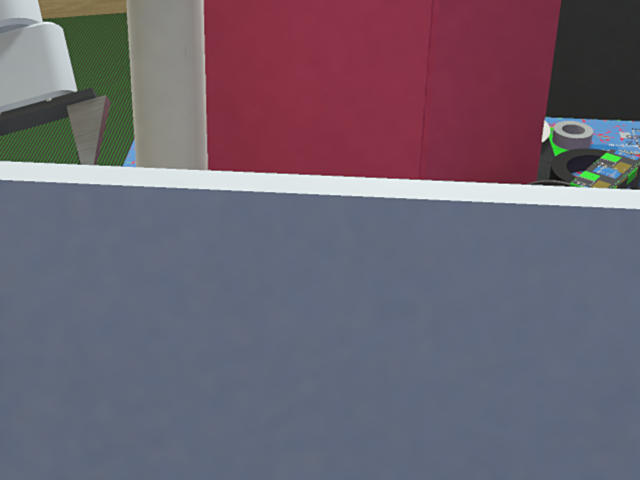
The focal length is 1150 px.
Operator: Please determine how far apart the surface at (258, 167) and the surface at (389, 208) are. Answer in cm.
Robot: approx. 72.0 cm
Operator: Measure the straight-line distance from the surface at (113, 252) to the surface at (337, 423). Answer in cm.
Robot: approx. 16.6 cm
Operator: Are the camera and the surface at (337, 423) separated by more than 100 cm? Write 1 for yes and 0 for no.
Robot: 0
